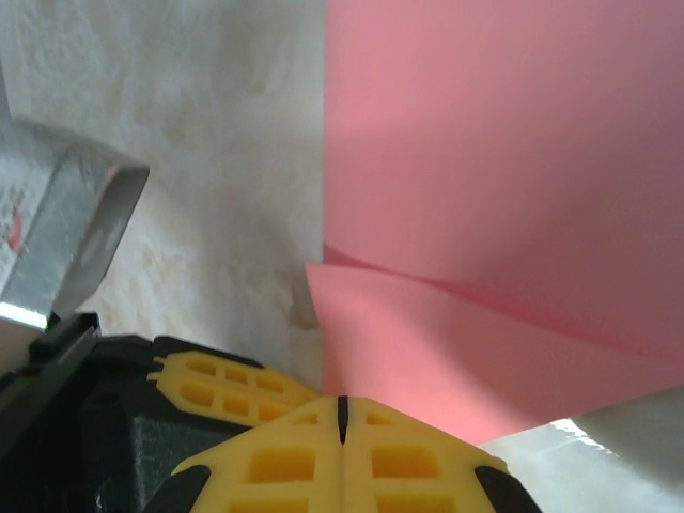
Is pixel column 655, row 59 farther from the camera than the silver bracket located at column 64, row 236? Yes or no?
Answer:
no
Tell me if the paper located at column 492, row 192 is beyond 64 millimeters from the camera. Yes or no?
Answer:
yes
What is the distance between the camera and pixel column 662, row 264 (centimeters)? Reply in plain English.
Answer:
The z-distance from the camera to pixel column 662, row 264 is 7.5 centimeters.
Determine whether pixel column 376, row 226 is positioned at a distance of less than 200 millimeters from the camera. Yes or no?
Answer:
yes
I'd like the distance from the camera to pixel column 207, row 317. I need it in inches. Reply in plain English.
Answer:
In camera coordinates, pixel column 207, row 317 has a depth of 8.2 inches.
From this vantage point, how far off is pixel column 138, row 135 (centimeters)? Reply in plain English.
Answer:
In camera coordinates, pixel column 138, row 135 has a depth of 23.0 centimeters.
